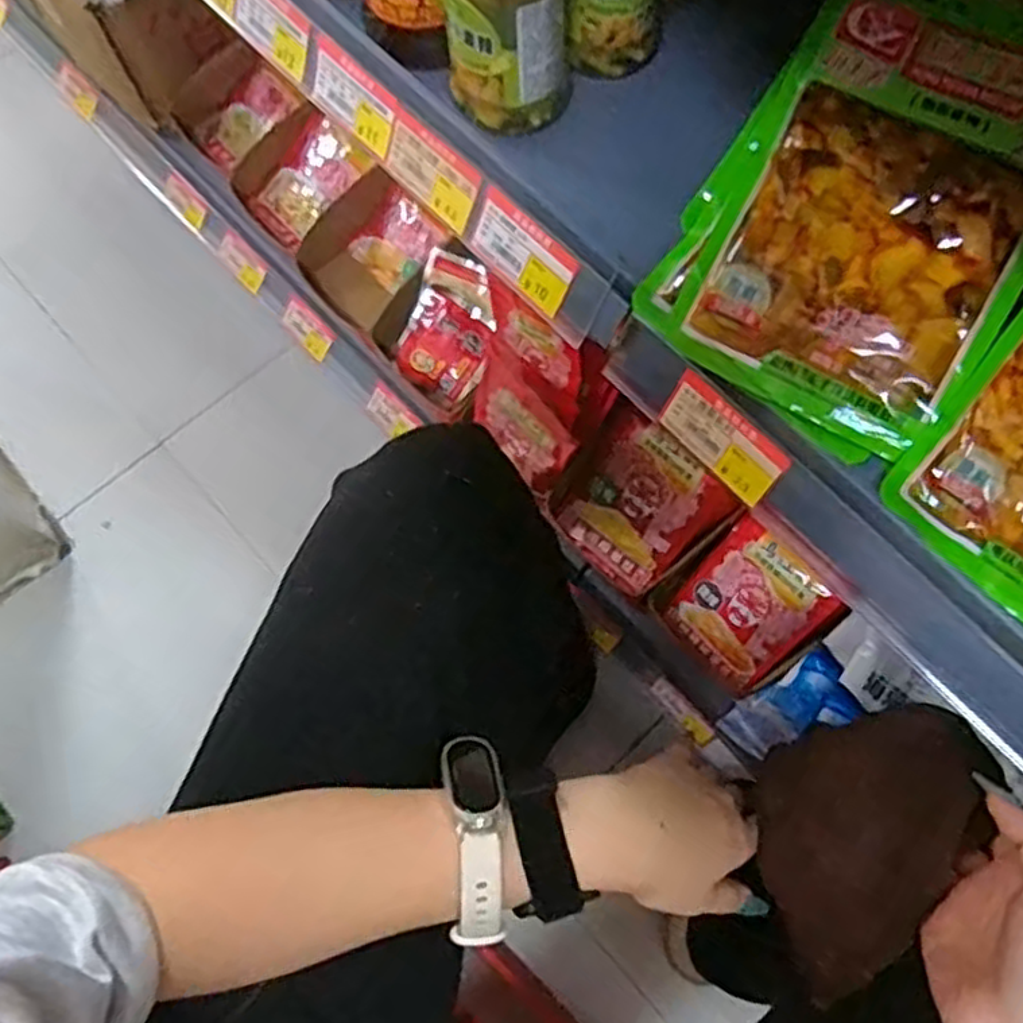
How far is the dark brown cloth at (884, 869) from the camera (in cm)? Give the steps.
Edge pixels: (763, 890), (1002, 771)
Physical span ≈ 13.7 cm
Span in pixels = √((1002 - 763)² + (890 - 771)²) = 267 px
Focal length ≈ 840 px
Distance = focal length × physical span / span in pixels = 840 × 13.7 / 267 = 43.1 cm
